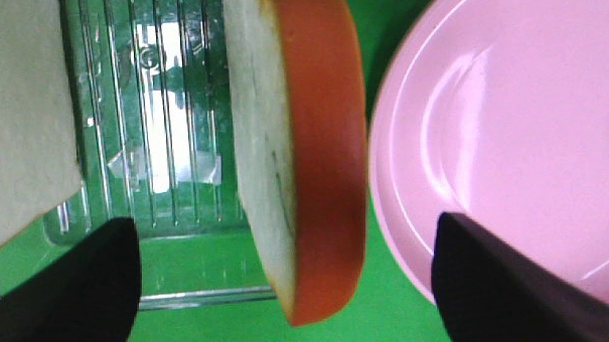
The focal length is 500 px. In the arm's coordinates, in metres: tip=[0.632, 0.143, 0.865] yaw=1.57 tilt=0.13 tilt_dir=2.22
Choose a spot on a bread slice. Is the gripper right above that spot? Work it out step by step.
Bread slice: pixel (21, 169)
Where the gripper would land: (283, 246)
Error right in the image ≈ -0.092 m
Error up in the image ≈ -0.010 m (measured parallel to the ground, though from here the point appears above the landing spot)
Image right, in the arm's axes = (cos(yaw), sin(yaw)) = (cos(1.57), sin(1.57)) = (0.001, 1.000)
Image up, in the arm's axes = (-sin(yaw), cos(yaw)) = (-1.000, 0.001)
Move = error right × image right + error up × image up = -0.092 × (0.001, 1.000) + (-0.010) × (-1.000, 0.001) = (0.010, -0.092) m
Goal = tip + move = (0.632, 0.143) + (0.010, -0.092) = (0.642, 0.051) m
Distance to move = √(0.010² + (-0.092)²) = 0.093 m
Lined up (within 0.02 m)? 0.093 ≥ 0.02, so no
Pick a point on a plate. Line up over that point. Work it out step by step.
Plate: pixel (489, 129)
Where the gripper would land: (283, 246)
Error right in the image ≈ 0.120 m
Error up in the image ≈ -0.010 m (measured parallel to the ground, though from here the point appears above the landing spot)
Image right, in the arm's axes = (cos(yaw), sin(yaw)) = (cos(1.57), sin(1.57)) = (0.001, 1.000)
Image up, in the arm's axes = (-sin(yaw), cos(yaw)) = (-1.000, 0.001)
Move = error right × image right + error up × image up = 0.120 × (0.001, 1.000) + (-0.010) × (-1.000, 0.001) = (0.010, 0.120) m
Goal = tip + move = (0.632, 0.143) + (0.010, 0.120) = (0.642, 0.263) m
Distance to move = √(0.010² + 0.120²) = 0.120 m
Lined up already (within 0.02 m)? 0.120 ≥ 0.02, so no
